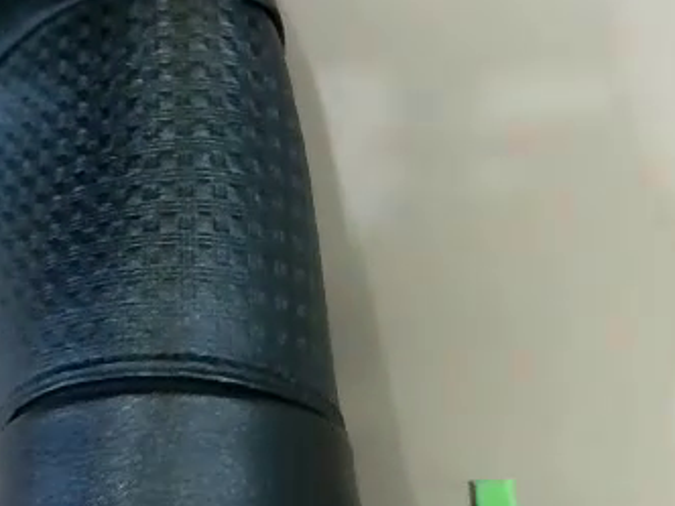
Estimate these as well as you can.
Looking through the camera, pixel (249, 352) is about 12 cm away.
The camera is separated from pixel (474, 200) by 18 cm.
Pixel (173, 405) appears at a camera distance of 11 cm.
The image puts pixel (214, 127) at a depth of 13 cm.
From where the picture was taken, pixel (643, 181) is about 18 cm away.
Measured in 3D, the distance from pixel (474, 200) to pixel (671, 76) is 6 cm.
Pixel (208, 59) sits 14 cm from the camera.
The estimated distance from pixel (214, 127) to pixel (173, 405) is 5 cm.
